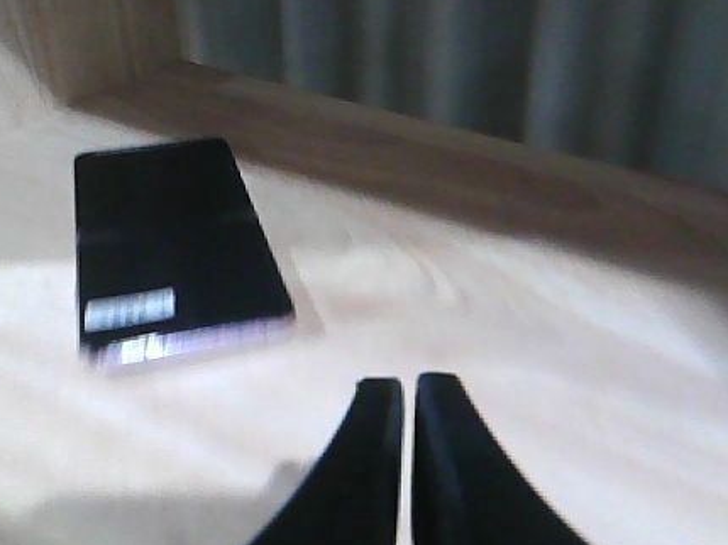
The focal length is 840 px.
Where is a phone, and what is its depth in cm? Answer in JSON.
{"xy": [173, 251], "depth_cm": 36.2}
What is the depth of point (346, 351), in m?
0.32
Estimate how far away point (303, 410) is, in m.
0.29
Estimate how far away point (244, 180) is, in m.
0.43
